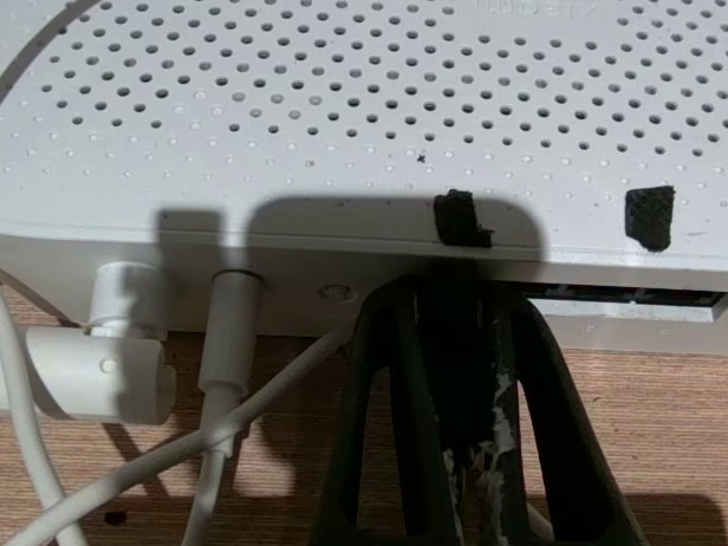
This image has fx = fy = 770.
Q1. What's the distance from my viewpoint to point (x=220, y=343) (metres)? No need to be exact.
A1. Approximately 0.12 metres.

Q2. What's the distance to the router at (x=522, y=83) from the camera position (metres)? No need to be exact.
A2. It's 0.13 metres away.

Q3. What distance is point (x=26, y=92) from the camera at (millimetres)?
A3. That's 127 millimetres.

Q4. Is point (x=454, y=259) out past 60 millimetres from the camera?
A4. Yes.

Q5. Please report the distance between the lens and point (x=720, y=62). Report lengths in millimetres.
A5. Looks like 136 millimetres.

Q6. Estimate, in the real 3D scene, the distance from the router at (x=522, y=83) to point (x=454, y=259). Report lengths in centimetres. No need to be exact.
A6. Around 4 centimetres.

